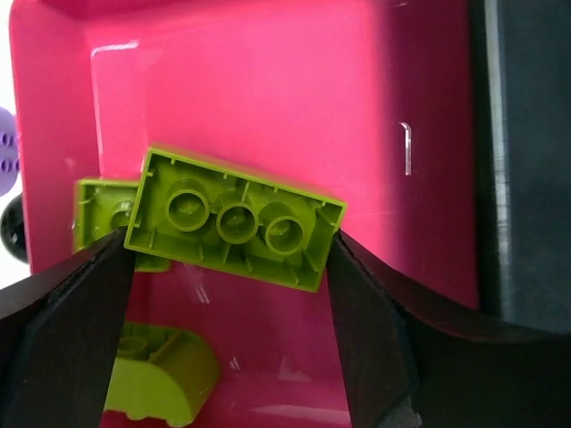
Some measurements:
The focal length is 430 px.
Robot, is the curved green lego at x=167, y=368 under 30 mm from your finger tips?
No
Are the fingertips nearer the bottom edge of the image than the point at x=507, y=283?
No
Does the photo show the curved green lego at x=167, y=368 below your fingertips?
Yes
